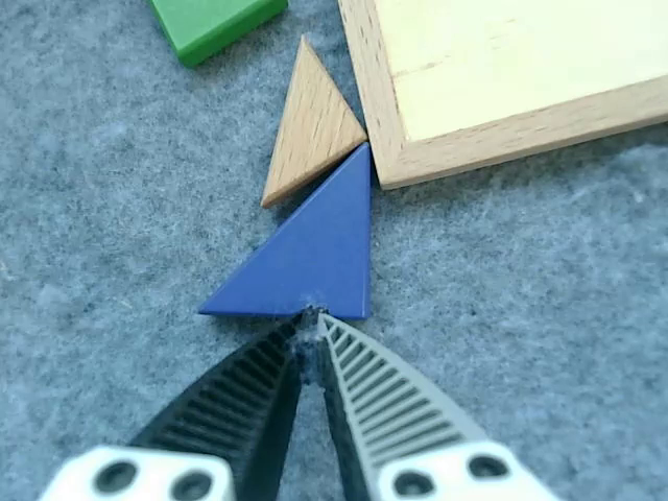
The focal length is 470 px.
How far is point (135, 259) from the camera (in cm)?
14.0
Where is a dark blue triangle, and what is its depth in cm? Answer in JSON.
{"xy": [308, 260], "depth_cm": 12.2}
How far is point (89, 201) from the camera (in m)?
0.143
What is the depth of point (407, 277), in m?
0.127
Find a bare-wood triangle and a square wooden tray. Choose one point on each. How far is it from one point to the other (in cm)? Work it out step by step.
Bare-wood triangle: pixel (310, 126), depth ≈ 12.5 cm
Square wooden tray: pixel (502, 135), depth ≈ 11.6 cm
Offset in the image plane ≈ 4.8 cm
Depth offset = 12.5 − 11.6 = 0.9 cm
Total distance = √(offset in the image plane² + depth offset²) = √(4.8² + 0.9²) = 4.9 cm
